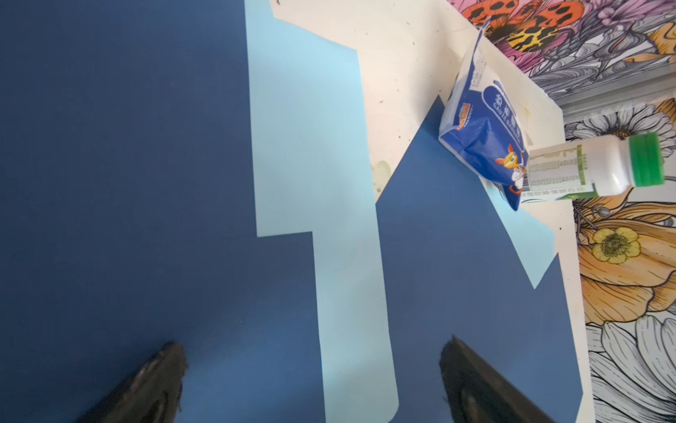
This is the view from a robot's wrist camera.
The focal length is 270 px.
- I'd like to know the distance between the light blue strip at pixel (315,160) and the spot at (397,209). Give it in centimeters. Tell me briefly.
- ~7.0 cm
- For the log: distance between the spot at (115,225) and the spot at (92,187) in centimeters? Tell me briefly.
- About 1.3 cm.
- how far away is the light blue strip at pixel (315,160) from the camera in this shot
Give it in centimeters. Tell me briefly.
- About 14.1 cm from the camera.
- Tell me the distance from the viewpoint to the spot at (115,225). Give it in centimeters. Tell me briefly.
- 8.4 cm, roughly.
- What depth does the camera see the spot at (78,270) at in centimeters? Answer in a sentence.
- Its depth is about 7.7 cm.
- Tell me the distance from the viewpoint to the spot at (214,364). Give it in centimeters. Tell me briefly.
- Close to 10.1 cm.
